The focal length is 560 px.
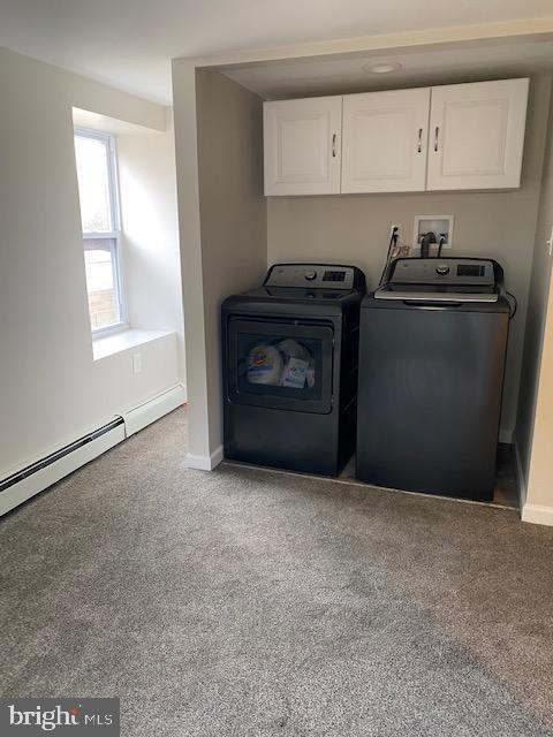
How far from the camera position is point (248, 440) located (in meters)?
3.08

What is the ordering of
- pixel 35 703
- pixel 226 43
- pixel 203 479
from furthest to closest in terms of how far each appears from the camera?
pixel 203 479, pixel 226 43, pixel 35 703

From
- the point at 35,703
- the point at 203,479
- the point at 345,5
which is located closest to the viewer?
the point at 35,703

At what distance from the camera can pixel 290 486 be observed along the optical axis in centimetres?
287

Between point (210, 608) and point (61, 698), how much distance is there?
53cm

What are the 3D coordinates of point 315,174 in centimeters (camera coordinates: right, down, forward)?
(21, -104, 302)

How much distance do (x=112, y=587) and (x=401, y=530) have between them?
1216mm

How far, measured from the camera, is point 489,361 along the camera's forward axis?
2.52 m

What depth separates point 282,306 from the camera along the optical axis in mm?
2850

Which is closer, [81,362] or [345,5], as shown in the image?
[345,5]

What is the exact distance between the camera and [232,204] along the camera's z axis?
3049 mm

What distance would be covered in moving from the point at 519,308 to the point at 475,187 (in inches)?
31.9

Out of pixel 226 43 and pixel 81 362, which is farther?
pixel 81 362

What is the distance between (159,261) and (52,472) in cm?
170

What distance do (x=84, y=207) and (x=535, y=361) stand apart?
2.81 metres

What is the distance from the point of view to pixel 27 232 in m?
2.74

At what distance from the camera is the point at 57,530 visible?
2.48 m

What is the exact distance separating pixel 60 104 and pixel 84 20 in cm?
81

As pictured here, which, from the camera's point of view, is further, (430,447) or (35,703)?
(430,447)

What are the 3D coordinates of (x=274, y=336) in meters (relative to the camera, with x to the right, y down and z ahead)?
(-0.01, -0.17, 2.96)

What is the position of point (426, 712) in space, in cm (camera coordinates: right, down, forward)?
(41, 94, 155)

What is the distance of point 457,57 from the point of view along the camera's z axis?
2.52 m

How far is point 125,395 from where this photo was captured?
11.8 feet
